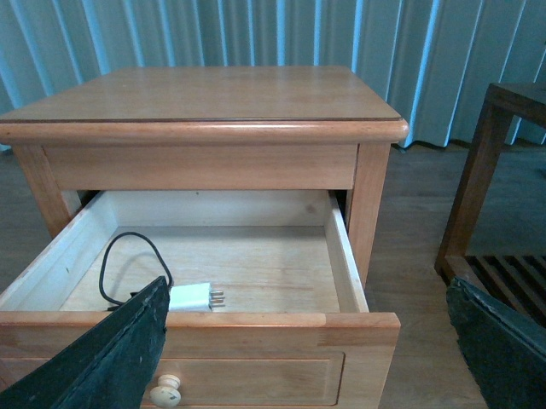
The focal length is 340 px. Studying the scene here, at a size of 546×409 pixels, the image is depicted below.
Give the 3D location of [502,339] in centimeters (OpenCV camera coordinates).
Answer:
(5.3, 3.0, 7.8)

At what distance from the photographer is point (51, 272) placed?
0.383 meters

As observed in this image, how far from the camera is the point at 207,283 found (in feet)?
1.318

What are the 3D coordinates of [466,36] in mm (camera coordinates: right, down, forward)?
(772, -693, 1348)

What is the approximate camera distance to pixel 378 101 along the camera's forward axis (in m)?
0.439

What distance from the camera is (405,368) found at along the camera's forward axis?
2.123 ft

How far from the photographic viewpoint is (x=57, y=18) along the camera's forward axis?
129.7 cm

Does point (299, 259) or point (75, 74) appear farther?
point (75, 74)

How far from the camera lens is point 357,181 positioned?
41.5 cm

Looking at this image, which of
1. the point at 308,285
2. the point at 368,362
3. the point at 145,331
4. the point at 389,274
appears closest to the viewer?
the point at 145,331

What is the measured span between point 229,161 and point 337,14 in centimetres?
121.4

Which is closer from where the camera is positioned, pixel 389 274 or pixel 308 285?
pixel 308 285

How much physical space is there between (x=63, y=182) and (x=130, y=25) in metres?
1.204

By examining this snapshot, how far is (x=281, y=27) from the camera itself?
1.348m

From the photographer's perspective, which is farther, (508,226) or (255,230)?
(508,226)

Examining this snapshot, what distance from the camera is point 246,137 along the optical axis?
14.77 inches

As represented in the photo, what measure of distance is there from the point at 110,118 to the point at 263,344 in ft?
0.962

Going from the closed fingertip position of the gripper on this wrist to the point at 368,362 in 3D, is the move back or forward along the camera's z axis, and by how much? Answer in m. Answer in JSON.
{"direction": "forward", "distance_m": 0.173}

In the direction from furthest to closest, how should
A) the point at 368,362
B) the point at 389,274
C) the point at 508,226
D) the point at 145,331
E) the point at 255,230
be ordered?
the point at 508,226 > the point at 389,274 > the point at 255,230 > the point at 368,362 > the point at 145,331

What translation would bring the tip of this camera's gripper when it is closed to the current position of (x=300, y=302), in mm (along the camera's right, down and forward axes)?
(24, 90, 304)

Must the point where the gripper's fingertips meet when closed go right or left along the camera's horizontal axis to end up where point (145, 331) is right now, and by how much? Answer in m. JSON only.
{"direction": "left", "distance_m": 0.039}

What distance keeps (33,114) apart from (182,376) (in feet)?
1.131

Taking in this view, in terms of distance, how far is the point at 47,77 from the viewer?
1.428 m

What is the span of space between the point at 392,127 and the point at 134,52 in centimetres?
137.4

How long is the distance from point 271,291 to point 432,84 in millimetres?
1430

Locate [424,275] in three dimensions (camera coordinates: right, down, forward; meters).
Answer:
(0.386, 0.172, 0.867)

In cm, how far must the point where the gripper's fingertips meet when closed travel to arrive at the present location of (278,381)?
22.5
